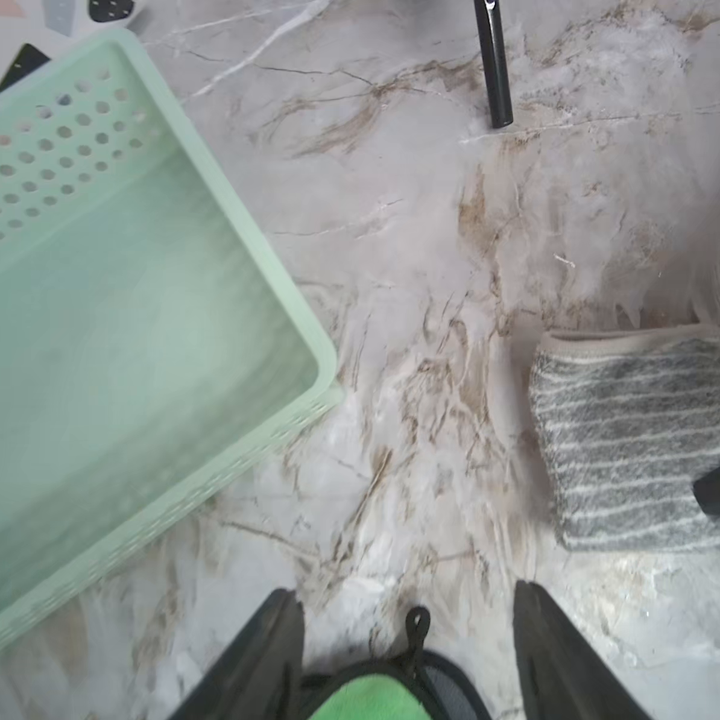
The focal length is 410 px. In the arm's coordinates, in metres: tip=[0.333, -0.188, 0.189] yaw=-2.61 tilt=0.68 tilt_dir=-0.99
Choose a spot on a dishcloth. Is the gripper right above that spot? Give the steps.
Dishcloth: pixel (635, 431)
Spot straight below the gripper: (421, 515)
Gap right in the image ≈ 0.141 m
Gap up in the image ≈ 0.049 m
Image right, in the arm's axes = (cos(yaw), sin(yaw)) = (cos(-2.61), sin(-2.61)) = (-0.862, -0.507)
Image up, in the arm's axes = (-sin(yaw), cos(yaw)) = (0.507, -0.862)
Move = gap right × image right + gap up × image up = 0.141 × (-0.862, -0.507) + 0.049 × (0.507, -0.862) = (-0.097, -0.114) m
New position = tip + move = (0.333, -0.188) + (-0.097, -0.114) = (0.236, -0.302) m
Length of the move = √((-0.097)² + (-0.114)²) = 0.150 m
Lined up (within 0.02 m)? 0.150 ≥ 0.02, so no
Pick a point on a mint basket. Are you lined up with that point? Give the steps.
Mint basket: pixel (227, 208)
Spot straight below the gripper: (421, 515)
Gap right in the image ≈ -0.101 m
Gap up in the image ≈ 0.156 m
Image right, in the arm's axes = (cos(yaw), sin(yaw)) = (cos(-2.61), sin(-2.61)) = (-0.862, -0.507)
Image up, in the arm's axes = (-sin(yaw), cos(yaw)) = (0.507, -0.862)
Move = gap right × image right + gap up × image up = -0.101 × (-0.862, -0.507) + 0.156 × (0.507, -0.862) = (0.166, -0.083) m
New position = tip + move = (0.333, -0.188) + (0.166, -0.083) = (0.499, -0.271) m
Length of the move = √(0.166² + (-0.083)²) = 0.186 m
Lined up (within 0.02 m)? 0.186 ≥ 0.02, so no
